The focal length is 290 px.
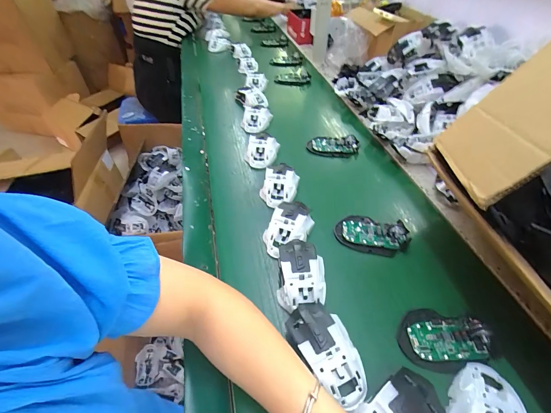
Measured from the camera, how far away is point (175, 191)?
98.4cm

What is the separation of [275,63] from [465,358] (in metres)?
0.976

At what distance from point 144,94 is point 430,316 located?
56.22 inches

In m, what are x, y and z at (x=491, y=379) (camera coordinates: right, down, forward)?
(0.244, 0.195, 0.322)

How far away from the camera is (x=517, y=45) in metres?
0.593

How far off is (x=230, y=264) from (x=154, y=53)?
3.593 ft

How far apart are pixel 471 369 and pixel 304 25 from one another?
1.233m

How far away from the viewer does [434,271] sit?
462mm

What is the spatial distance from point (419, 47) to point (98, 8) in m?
1.969

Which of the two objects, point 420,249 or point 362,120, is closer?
point 420,249

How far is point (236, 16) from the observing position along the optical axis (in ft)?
4.130

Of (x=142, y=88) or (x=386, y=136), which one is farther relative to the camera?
(x=142, y=88)

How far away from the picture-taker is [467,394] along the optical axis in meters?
0.301

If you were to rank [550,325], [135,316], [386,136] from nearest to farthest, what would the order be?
[135,316] → [550,325] → [386,136]

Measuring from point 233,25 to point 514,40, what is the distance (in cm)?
108.6

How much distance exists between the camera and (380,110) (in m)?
0.689

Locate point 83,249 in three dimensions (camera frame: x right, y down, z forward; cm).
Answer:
(-14.0, 3.2, 20.8)

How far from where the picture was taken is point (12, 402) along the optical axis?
0.156 metres

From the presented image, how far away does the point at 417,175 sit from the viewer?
0.589 metres

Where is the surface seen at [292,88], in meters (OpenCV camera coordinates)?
(0.054, -0.372, 0.900)

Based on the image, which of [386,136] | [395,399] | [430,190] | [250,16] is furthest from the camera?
[250,16]

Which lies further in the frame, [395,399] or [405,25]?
[405,25]

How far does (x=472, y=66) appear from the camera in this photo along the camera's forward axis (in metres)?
0.607
